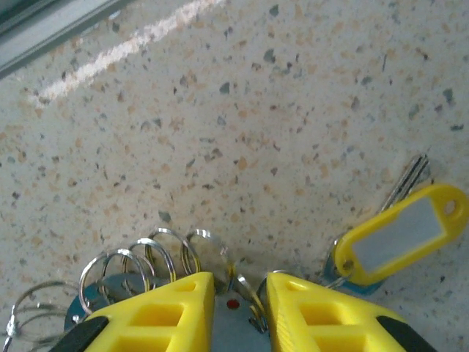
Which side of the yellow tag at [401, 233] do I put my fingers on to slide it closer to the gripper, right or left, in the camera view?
right
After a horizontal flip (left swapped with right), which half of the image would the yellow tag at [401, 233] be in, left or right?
left
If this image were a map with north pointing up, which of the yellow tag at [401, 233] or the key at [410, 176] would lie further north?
the key
